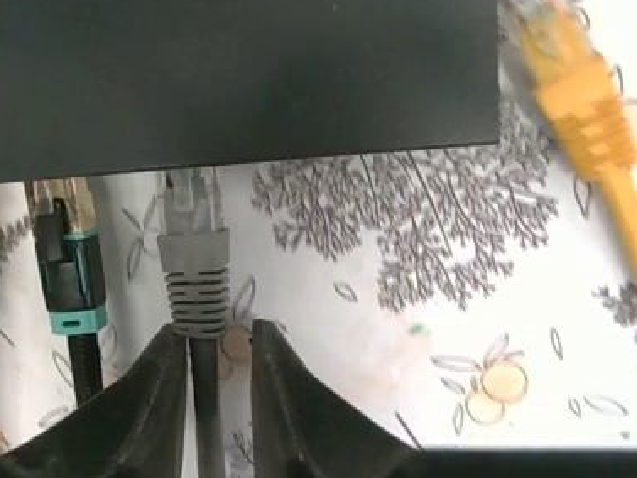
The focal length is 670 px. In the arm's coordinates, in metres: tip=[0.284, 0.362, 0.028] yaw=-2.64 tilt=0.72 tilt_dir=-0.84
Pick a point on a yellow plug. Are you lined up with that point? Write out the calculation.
Yellow plug: at (575, 92)
Spot straight below the gripper: (219, 337)
Error right in the image ≈ 0.069 m
Error up in the image ≈ 0.052 m
Image right, in the arm's axes = (cos(yaw), sin(yaw)) = (cos(-2.64), sin(-2.64)) = (-0.877, -0.481)
Image up, in the arm's axes = (-sin(yaw), cos(yaw)) = (0.481, -0.877)
Move = error right * image right + error up * image up = 0.069 * (-0.877, -0.481) + 0.052 * (0.481, -0.877) = (-0.036, -0.079) m
Goal = tip + move = (0.284, 0.362) + (-0.036, -0.079) = (0.248, 0.283) m
Length of the move = sqrt((-0.036)^2 + (-0.079)^2) = 0.087 m
Lined up (within 0.02 m)? 0.087 >= 0.02, so no
